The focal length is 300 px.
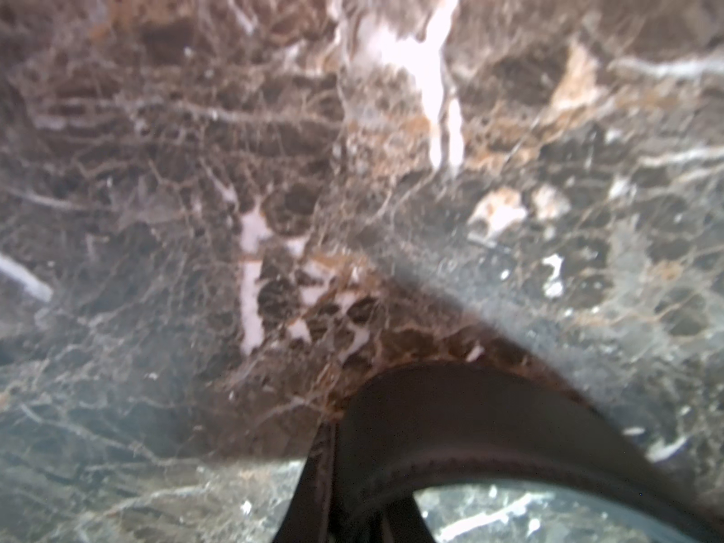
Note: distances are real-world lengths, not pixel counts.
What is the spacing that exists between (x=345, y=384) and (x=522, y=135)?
8.1 cm

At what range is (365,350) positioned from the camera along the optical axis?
9.1 cm

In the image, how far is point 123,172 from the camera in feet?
0.239

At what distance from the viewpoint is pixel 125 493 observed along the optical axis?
9.5cm

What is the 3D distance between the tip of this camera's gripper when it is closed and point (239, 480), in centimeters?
3.8

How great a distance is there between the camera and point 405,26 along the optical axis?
7.1 cm

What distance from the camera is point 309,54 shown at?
2.78 inches

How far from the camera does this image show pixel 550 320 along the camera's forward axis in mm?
94

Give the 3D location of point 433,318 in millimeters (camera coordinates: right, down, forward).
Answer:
(21, 13, 90)

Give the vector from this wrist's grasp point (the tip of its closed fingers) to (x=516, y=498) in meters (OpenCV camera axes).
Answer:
(0.057, 0.025, 0.013)

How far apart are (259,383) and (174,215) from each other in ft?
0.162

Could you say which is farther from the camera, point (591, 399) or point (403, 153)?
point (591, 399)

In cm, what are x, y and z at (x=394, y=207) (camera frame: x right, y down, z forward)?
(0.8, -1.6, 8.1)

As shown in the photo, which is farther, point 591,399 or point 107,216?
point 591,399

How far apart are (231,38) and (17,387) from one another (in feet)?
0.351

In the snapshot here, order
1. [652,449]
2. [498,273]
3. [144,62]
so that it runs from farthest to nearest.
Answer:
[652,449]
[498,273]
[144,62]

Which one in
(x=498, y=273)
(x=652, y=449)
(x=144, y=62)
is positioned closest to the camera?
(x=144, y=62)

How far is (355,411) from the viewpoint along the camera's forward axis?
0.088 m

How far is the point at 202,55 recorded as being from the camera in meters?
0.068

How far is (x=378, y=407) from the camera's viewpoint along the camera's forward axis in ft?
0.275

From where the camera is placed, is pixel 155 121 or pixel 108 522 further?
pixel 108 522

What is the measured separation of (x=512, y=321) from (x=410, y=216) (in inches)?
1.72

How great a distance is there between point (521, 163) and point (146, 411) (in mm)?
124

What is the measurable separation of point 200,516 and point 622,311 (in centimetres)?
14.6

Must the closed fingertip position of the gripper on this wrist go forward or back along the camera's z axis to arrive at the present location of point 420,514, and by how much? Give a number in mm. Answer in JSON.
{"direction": "back", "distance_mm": 34}

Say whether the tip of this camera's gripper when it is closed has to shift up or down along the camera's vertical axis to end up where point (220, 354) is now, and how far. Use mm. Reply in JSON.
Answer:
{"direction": "up", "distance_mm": 26}

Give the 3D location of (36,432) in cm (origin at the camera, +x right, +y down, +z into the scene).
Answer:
(-9.6, 4.5, 8.8)
